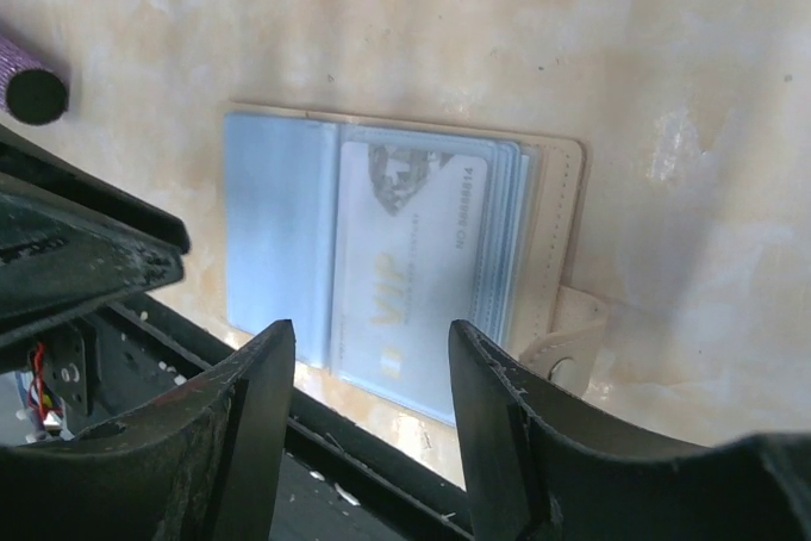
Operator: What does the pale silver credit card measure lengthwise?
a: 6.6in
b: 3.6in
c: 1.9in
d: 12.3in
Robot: b
